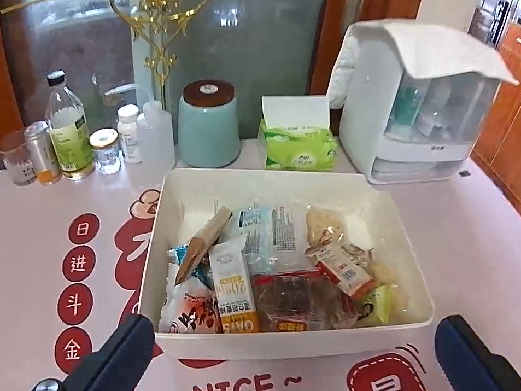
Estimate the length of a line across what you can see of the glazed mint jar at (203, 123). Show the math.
Real size ≈ 10.7 cm
Opposite edges: (176, 126), (239, 121)
Apparent size = sqrt((239 - 176)^2 + (126 - 121)^2) = 63 px
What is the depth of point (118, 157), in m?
0.560
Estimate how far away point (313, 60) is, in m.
0.616
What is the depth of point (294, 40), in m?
0.578
